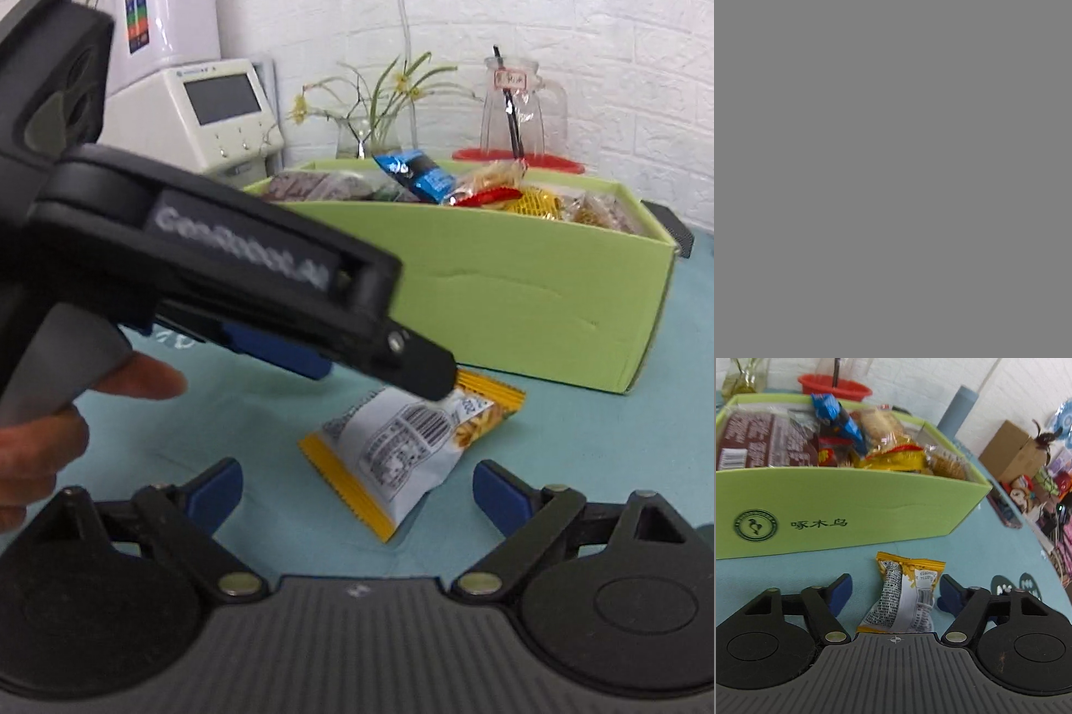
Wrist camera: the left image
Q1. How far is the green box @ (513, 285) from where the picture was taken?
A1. approximately 21.2 cm

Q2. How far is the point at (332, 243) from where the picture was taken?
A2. approximately 9.7 cm

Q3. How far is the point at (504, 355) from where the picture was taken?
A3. approximately 23.9 cm

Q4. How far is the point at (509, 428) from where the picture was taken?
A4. approximately 21.0 cm

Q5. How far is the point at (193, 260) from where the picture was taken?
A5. approximately 8.3 cm

